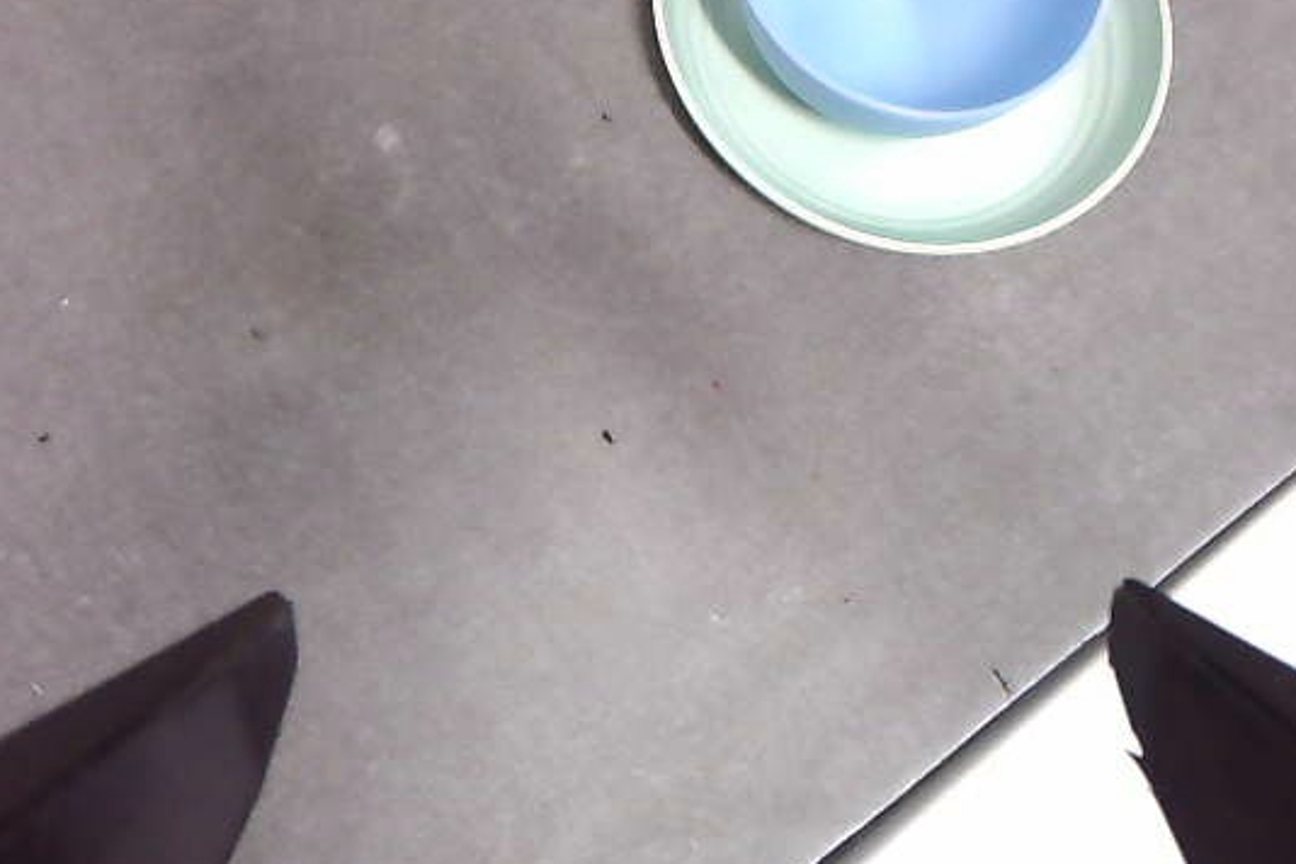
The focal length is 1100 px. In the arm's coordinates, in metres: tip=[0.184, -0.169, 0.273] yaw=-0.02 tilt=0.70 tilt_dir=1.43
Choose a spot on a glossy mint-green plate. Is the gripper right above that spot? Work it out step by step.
Glossy mint-green plate: at (984, 188)
Spot straight below the gripper: (637, 695)
Gap right in the picture ~ 0.127 m
Gap up in the picture ~ 0.184 m
Picture right, in the arm's axes = (cos(yaw), sin(yaw)) = (cos(-0.02), sin(-0.02)) = (1.000, -0.020)
Picture up, in the arm's axes = (-sin(yaw), cos(yaw)) = (0.020, 1.000)
Move = gap right * picture right + gap up * picture up = 0.127 * (1.000, -0.020) + 0.184 * (0.020, 1.000) = (0.131, 0.181) m
Goal = tip + move = (0.184, -0.169) + (0.131, 0.181) = (0.315, 0.012) m
Length of the move = sqrt(0.131**2 + 0.181**2) = 0.223 m
Lined up (within 0.02 m)? 0.223 >= 0.02, so no
